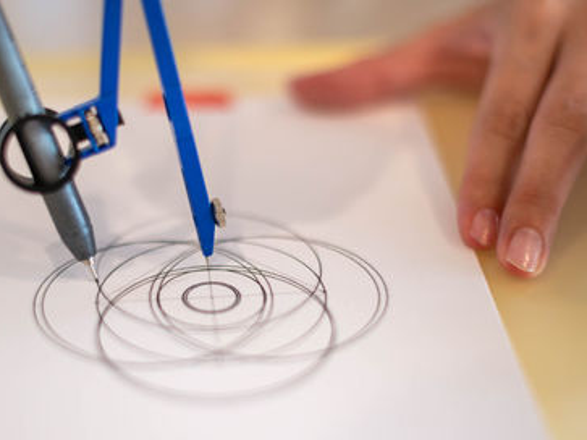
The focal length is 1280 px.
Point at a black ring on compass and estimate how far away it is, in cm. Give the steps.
Location: (26, 152)
Edge pixels: (5, 120), (62, 186)
Size in pixels = √((62 − 5)² + (186 − 120)²) = 87 px
True size ≈ 2.4 cm
Depth = focal length × true size / size in pixels = 1280 × 2.4 / 87 = 35.3 cm
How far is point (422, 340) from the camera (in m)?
0.370
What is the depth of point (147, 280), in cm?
39.0
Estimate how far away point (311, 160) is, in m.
0.447
